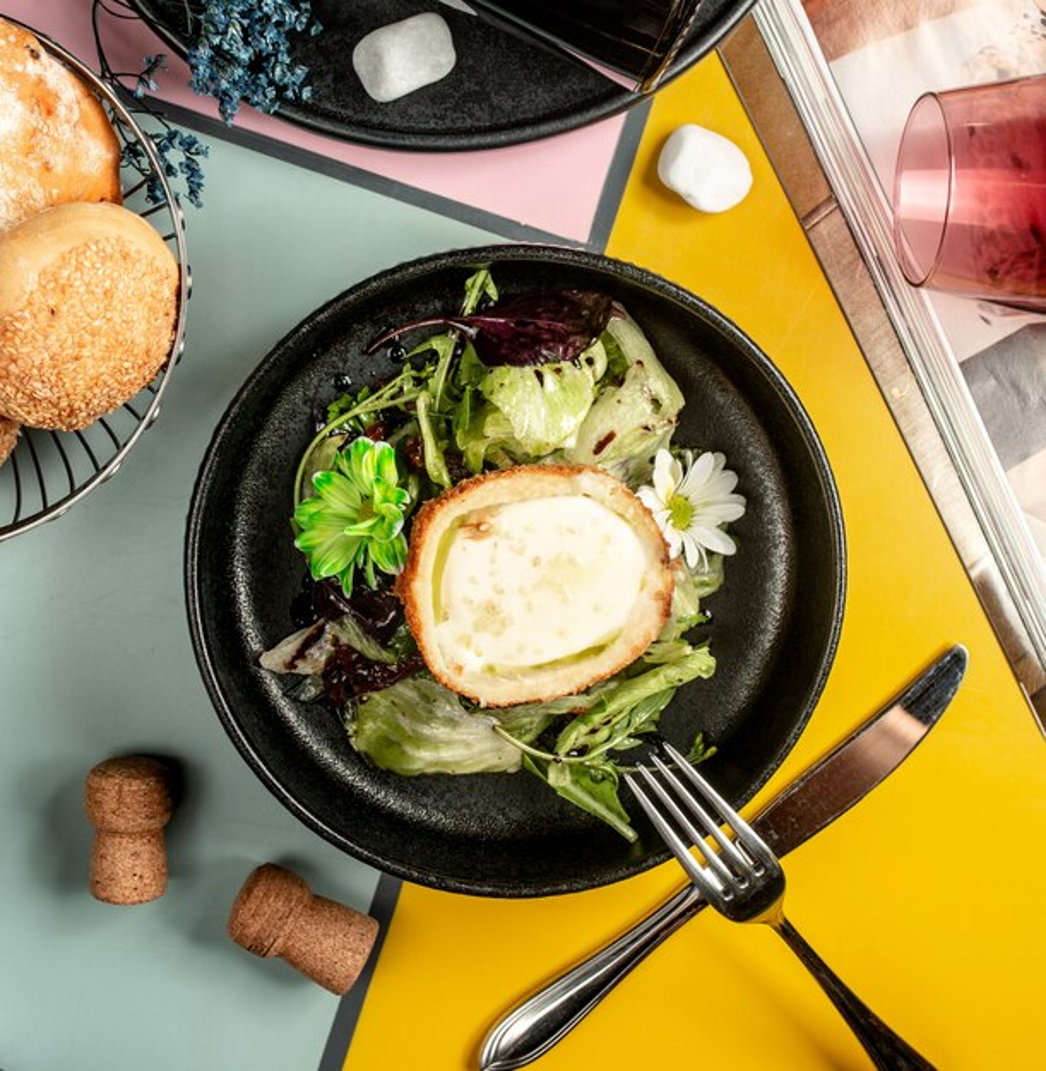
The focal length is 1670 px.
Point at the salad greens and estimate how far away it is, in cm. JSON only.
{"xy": [437, 447], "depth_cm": 54.2}
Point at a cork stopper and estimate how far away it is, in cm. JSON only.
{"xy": [129, 828], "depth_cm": 55.9}
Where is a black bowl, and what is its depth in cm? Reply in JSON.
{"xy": [516, 806], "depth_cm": 57.5}
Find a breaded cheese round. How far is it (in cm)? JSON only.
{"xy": [534, 582], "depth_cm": 53.6}
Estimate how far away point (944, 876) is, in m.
0.624
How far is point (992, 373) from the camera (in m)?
0.597
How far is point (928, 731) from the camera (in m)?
0.607
